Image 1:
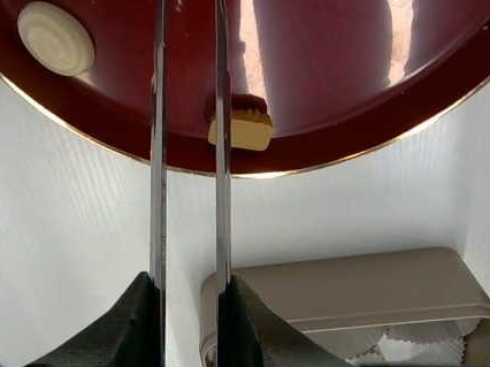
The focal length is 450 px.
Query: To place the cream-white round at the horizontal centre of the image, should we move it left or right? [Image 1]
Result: right
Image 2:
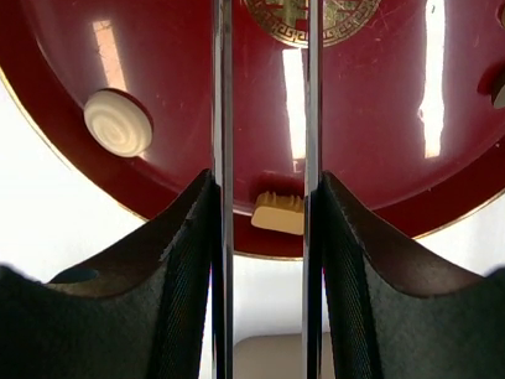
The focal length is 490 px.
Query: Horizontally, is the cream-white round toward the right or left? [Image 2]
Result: left
